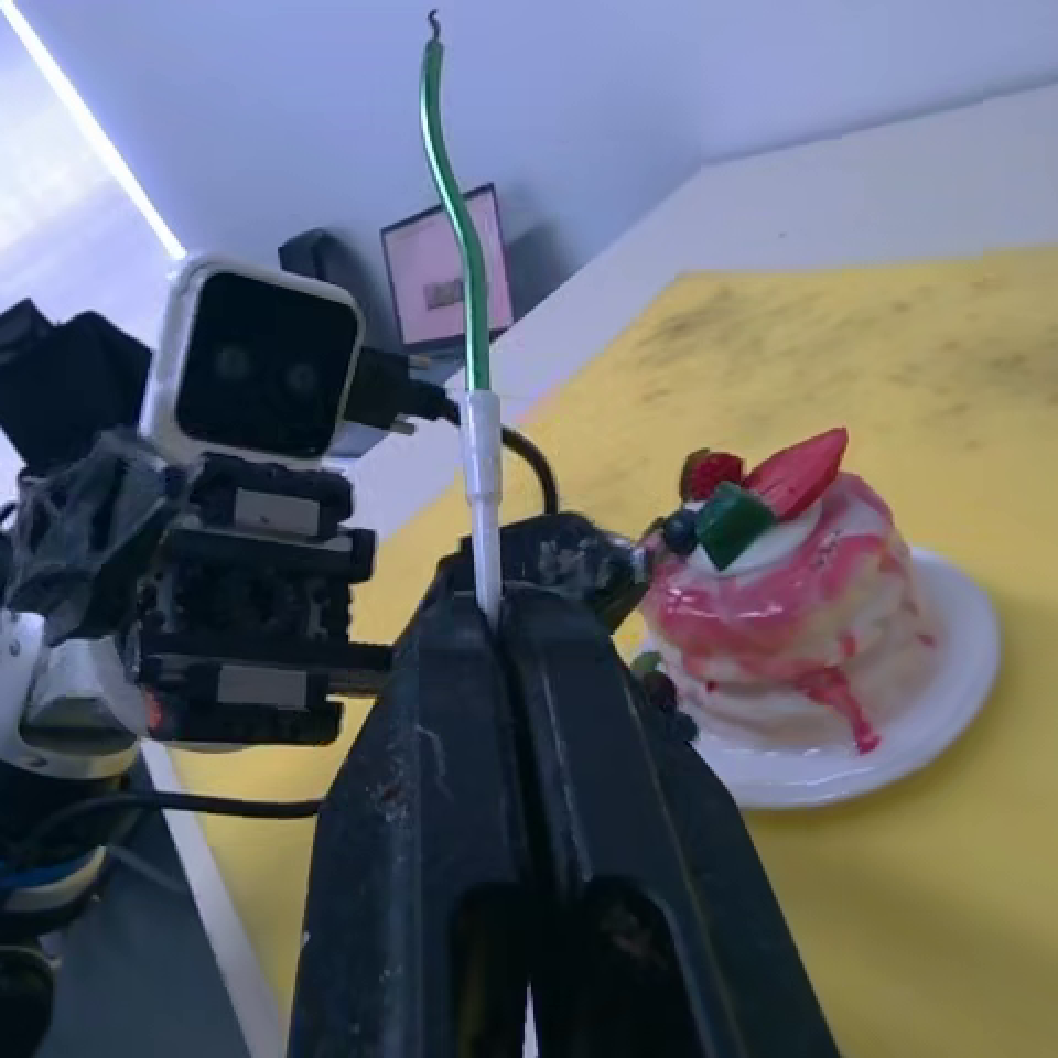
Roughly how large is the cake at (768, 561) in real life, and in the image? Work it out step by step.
Real size ≈ 9.4 cm
Edge pixels: (732, 456), (831, 744)
Apparent size = √((831 - 732)² + (744 - 456)²) = 305 px
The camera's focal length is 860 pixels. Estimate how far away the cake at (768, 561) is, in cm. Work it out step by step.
Depth = focal length × real size / apparent size = 860 × 9.4 / 305 = 26.5 cm
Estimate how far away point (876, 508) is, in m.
0.258
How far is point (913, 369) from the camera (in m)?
0.415
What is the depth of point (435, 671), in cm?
7.5
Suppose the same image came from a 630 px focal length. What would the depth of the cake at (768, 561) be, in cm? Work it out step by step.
Depth = focal length × real size / apparent size = 630 × 9.4 / 305 = 19.4 cm
